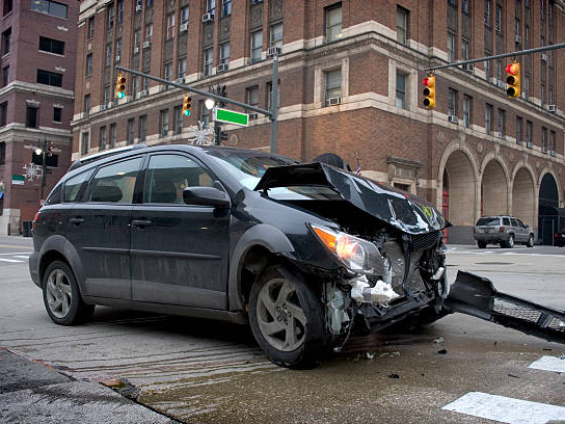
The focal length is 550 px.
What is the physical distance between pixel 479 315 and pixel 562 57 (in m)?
48.9

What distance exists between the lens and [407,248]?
4.28m

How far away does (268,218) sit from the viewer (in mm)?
4066

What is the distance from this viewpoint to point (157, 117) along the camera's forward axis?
41122 mm

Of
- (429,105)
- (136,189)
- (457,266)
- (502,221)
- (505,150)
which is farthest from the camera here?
(505,150)

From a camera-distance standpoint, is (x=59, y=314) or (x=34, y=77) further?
(x=34, y=77)

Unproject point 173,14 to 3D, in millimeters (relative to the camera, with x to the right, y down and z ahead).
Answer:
(-8068, -14706, 41126)

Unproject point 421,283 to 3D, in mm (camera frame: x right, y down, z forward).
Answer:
(1155, 593, 4618)

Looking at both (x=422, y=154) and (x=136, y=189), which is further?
(x=422, y=154)

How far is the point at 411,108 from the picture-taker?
31.0m

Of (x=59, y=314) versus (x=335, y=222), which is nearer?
(x=335, y=222)

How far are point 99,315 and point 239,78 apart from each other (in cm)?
2984

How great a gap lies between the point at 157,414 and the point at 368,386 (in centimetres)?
132

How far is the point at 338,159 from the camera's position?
534 cm

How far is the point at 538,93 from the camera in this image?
42.6m

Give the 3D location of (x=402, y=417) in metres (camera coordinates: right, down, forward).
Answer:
(0.64, 1.09, 2.94)

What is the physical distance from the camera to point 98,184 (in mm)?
5719

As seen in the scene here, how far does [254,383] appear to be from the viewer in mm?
3566

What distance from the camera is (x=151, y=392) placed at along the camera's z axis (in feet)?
11.1

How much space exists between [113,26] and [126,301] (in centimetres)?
4679

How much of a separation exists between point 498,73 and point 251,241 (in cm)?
3827

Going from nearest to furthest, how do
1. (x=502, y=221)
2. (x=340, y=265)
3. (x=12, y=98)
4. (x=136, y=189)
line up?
(x=340, y=265), (x=136, y=189), (x=502, y=221), (x=12, y=98)

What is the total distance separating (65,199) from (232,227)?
2658 millimetres
